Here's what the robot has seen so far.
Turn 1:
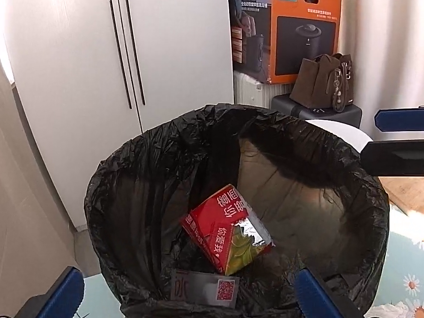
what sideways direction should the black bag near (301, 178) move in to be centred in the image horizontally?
left
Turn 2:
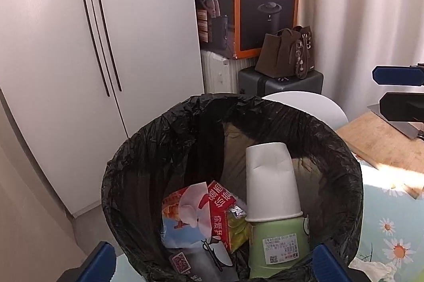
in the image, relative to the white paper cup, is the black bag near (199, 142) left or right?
left
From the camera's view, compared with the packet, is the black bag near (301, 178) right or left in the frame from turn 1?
right
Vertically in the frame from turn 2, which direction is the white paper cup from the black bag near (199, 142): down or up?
down
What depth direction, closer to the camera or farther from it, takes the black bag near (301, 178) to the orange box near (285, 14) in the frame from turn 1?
farther
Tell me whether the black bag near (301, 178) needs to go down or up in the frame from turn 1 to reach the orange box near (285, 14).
up
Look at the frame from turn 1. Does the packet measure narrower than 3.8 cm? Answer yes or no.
No.
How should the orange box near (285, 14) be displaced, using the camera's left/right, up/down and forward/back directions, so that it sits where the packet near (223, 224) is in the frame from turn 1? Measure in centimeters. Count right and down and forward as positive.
(-34.0, +75.4, -47.5)
